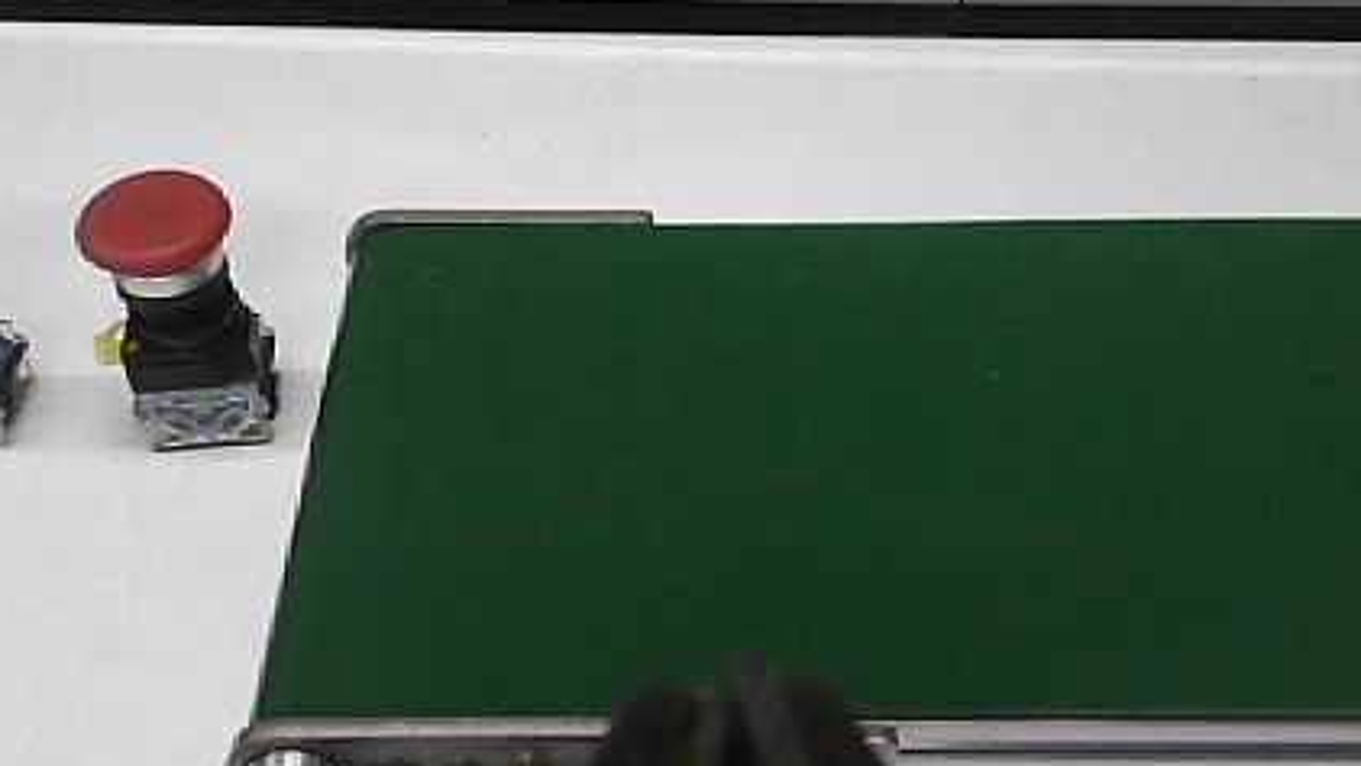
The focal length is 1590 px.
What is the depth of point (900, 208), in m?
0.53
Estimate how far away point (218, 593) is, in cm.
42.2
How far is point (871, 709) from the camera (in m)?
0.32
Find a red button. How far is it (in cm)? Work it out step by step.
Location: (156, 221)
Edge pixels: (79, 223), (227, 223)
Size in pixels = 227 - 79 = 148 px
Physical size: about 3.7 cm
Depth = focal length * physical size / size in pixels = 1590 * 3.7 / 148 = 39.8 cm
